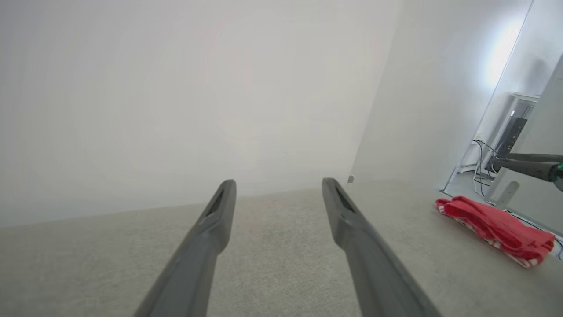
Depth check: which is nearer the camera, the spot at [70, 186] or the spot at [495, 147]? The spot at [70, 186]
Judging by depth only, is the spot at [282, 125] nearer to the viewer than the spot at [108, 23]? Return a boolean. False
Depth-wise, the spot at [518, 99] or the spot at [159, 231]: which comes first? The spot at [159, 231]
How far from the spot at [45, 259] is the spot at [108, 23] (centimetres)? 32.1 cm
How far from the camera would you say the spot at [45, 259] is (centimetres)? 21.2 cm
